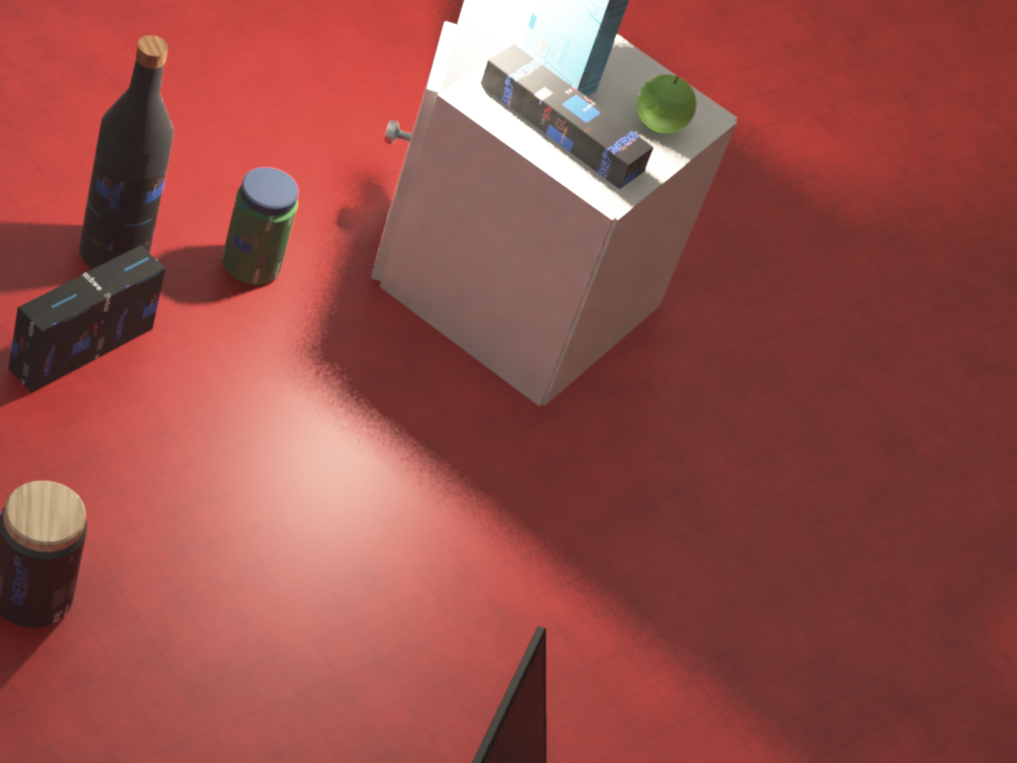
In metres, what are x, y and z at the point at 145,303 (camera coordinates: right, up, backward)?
(-0.378, 0.081, -2.663)

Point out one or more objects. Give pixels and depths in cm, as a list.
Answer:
- jar (40, 552): 234.3 cm

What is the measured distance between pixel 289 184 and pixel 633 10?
0.715 metres

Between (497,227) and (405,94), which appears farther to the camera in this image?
(405,94)

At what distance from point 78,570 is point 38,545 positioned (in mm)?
91

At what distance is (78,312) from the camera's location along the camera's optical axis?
2575 millimetres

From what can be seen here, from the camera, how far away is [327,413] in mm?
2696

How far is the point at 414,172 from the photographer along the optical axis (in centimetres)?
270.6

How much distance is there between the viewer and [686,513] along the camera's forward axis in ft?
8.948

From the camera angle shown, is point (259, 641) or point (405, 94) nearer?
point (259, 641)

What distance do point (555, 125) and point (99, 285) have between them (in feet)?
1.614

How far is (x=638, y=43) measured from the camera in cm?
322.4

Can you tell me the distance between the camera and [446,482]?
267.4cm

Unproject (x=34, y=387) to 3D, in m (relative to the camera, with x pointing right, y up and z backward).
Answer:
(-0.484, -0.007, -2.612)

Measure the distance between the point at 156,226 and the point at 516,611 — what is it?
0.609 meters

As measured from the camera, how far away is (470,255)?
2.720 metres

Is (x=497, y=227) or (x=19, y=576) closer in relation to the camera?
(x=19, y=576)

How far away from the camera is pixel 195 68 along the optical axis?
9.827 ft
